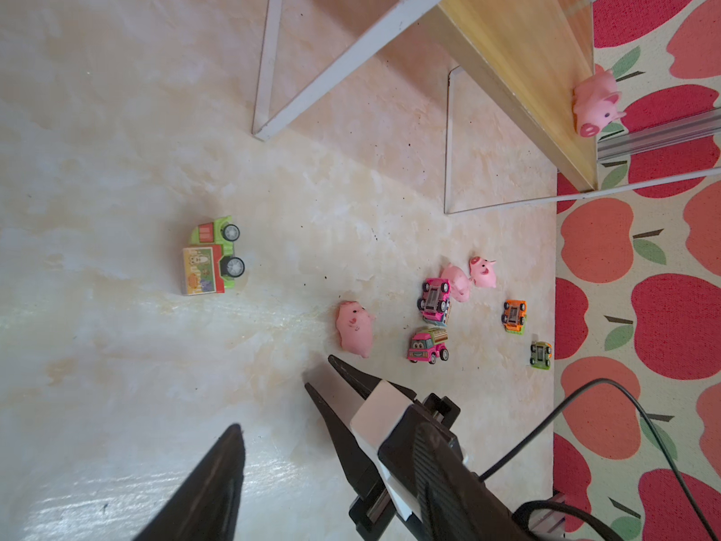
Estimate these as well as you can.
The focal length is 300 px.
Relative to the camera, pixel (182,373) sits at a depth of 198 mm.
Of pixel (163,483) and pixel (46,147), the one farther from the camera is pixel (163,483).
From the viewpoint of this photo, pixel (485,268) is 461 mm away.
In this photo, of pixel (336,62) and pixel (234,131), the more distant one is pixel (234,131).
